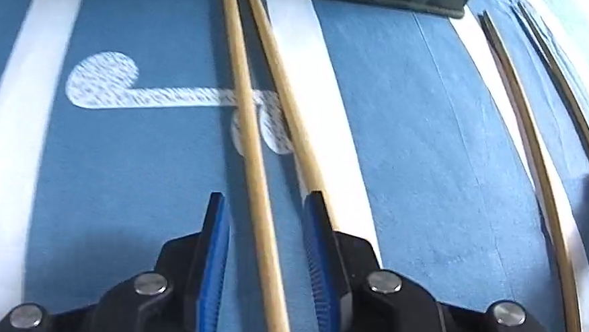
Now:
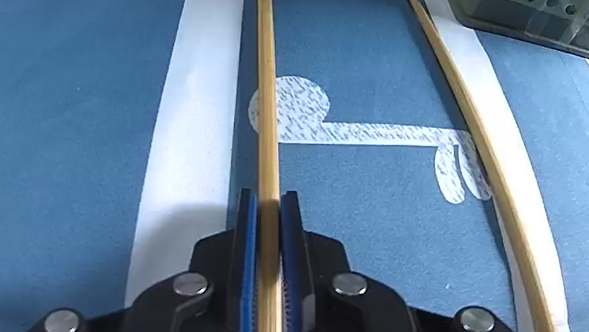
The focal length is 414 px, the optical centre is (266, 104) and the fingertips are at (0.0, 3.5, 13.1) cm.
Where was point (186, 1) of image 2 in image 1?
out of view
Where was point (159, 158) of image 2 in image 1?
out of view
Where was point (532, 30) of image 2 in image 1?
out of view
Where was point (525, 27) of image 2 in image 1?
out of view
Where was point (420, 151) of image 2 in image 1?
[218, 110]
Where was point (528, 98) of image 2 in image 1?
[359, 59]
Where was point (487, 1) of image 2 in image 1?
out of view
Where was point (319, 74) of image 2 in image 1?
[135, 48]
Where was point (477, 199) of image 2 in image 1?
[274, 153]
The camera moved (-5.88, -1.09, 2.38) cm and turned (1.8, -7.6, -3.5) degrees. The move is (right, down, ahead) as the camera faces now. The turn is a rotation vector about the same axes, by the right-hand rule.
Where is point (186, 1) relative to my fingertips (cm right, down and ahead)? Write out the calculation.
Same point in image 1: out of view, so can't triangulate
Depth by eye ≈ 19.5 cm
Right of the camera ≈ -3.9 cm
Down from the camera ≈ -5.1 cm
Offset = (right, down, depth) − fingertips = (-3.9, -5.1, 19.5) − (0.0, 3.5, 13.1) = (-3.9, -8.6, 6.4) cm
Between the fingers? no
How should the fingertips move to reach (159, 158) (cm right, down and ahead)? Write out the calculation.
Same point in image 1: out of view, so can't triangulate
Depth by eye ≈ 14.0 cm
Right of the camera = (x − centre x) × depth ÷ focal length = (159 − 266) × 14.0 ÷ 414 = -3.6 cm
Down from the camera = (y − centre y) × depth ÷ focal length = (158 − 104) × 14.0 ÷ 414 = 1.8 cm
Offset = (right, down, depth) − fingertips = (-3.6, 1.8, 14.0) − (0.0, 3.5, 13.1) = (-3.6, -1.7, 0.9) cm
Between the fingers? maybe
